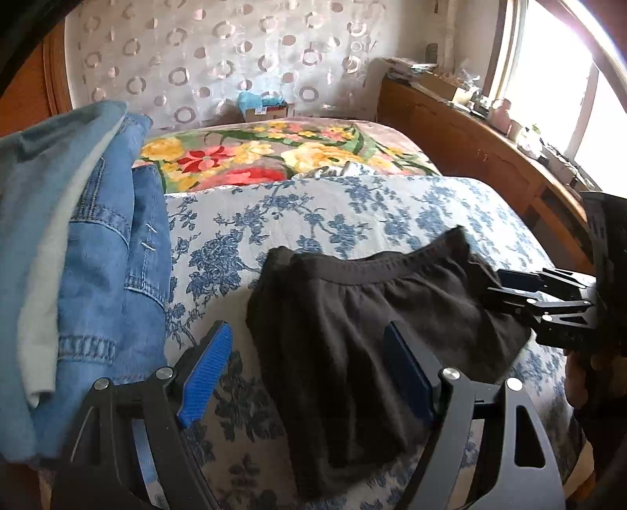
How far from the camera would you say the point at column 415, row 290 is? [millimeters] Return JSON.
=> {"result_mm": 159}
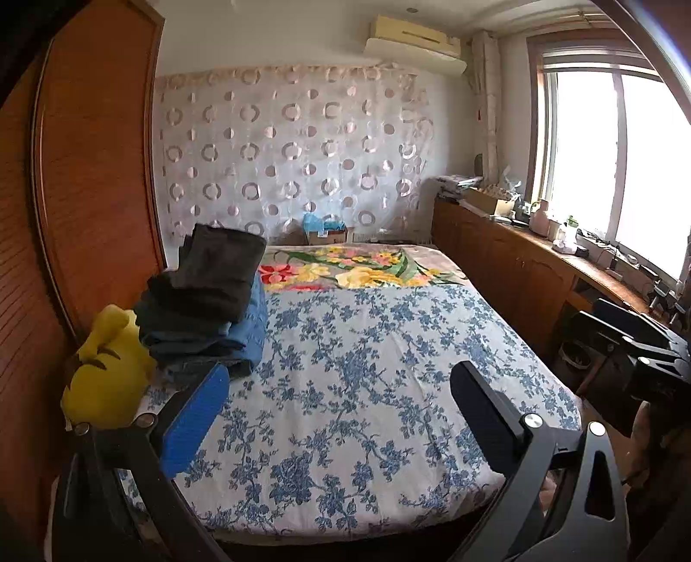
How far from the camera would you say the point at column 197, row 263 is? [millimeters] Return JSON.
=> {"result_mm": 370}
